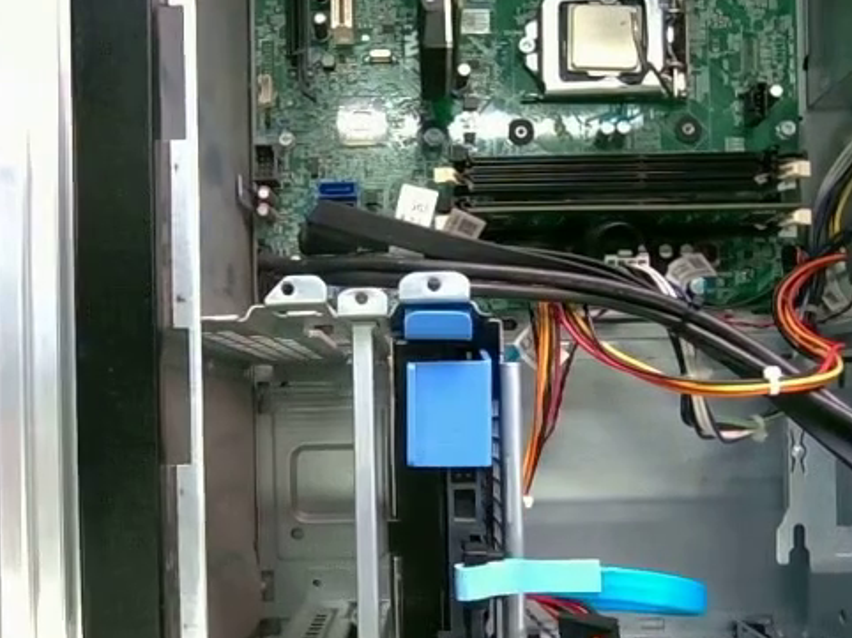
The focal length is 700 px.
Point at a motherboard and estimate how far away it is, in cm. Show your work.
Pixel: (608, 117)
Edge pixels: (257, 145), (798, 145)
Size in the image = 798 − 257 = 541 px
Real size ≈ 24.1 cm
Distance from the camera = focal length × real size / size in the image = 700 × 24.1 / 541 = 31.2 cm
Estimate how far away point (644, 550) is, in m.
0.326
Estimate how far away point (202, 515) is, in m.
0.164
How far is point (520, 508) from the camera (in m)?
0.182
